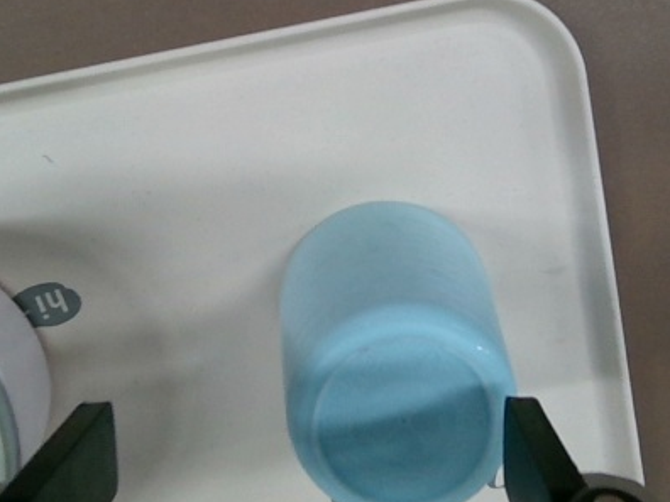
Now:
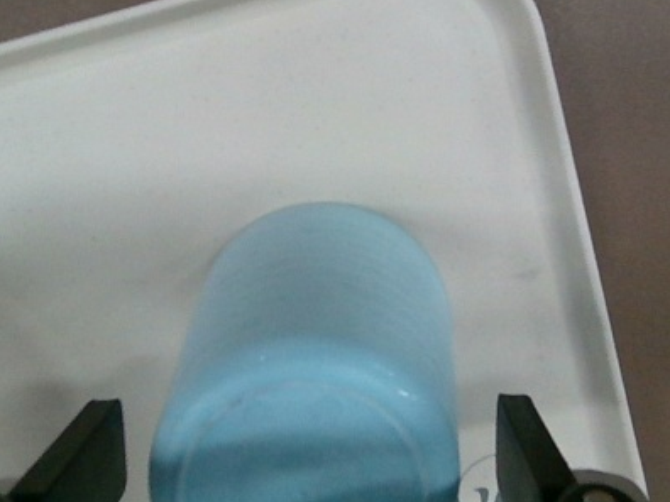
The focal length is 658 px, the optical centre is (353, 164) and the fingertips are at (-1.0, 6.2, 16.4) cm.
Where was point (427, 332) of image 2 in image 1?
[487, 307]
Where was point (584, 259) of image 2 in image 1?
[603, 261]
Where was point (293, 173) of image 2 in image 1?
[370, 176]
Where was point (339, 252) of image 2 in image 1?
[416, 243]
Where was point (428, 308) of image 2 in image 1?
[484, 290]
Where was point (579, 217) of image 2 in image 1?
[602, 226]
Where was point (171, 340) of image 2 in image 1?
[259, 307]
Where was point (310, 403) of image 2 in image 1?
[417, 353]
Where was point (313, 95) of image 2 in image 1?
[391, 114]
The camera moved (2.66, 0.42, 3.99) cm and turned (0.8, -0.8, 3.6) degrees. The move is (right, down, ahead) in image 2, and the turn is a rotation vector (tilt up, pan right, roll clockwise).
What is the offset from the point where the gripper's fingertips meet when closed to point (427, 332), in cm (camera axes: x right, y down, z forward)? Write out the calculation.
Match in image 1: (487, 307)
Lens distortion: small
With the camera's turn undone = (487, 307) rotated by (-0.8, 0.8, -3.6) degrees = (506, 308)
Parallax in x = 506 − 427 = 79 px
Pixels from centre = 506 − 353 = 153 px
Depth = (focal length × move right − pixels from centre × move ahead) / parallax = (658 × 2.66 − 153 × 3.99) / 79 = (1750.28 − 610.47) / 79 = 1139.81 / 79 = 14.4 cm
Right of the camera = (x − centre x) × depth / focal length = (427 − 353) × 14.4 / 658 = 1.6 cm
Down from the camera = (y − centre y) × depth / focal length = (332 − 164) × 14.4 / 658 = 3.7 cm
From the fingertips = (right, down, depth) − fingertips = (1.6, 3.7, 14.4) − (-1.0, 6.2, 16.4) = (2.6, -2.5, -2.0) cm
Between the fingers? no
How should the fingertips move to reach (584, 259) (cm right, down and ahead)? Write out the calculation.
Match in image 1: (603, 261)
Lens distortion: small
With the camera's turn undone = (603, 261) rotated by (-0.8, 0.8, -3.6) degrees = (620, 255)
Parallax in x = 620 − 584 = 36 px
Pixels from centre = 620 − 353 = 267 px
Depth = (focal length × move right − pixels from centre × move ahead) / parallax = (658 × 2.66 − 267 × 3.99) / 36 = (1750.28 − 1065.33) / 36 = 684.95 / 36 = 19.0 cm
Right of the camera = (x − centre x) × depth / focal length = (584 − 353) × 19.0 / 658 = 6.7 cm
Down from the camera = (y − centre y) × depth / focal length = (259 − 164) × 19.0 / 658 = 2.7 cm
From the fingertips = (right, down, depth) − fingertips = (6.7, 2.7, 19.0) − (-1.0, 6.2, 16.4) = (7.7, -3.5, 2.6) cm
Between the fingers? no
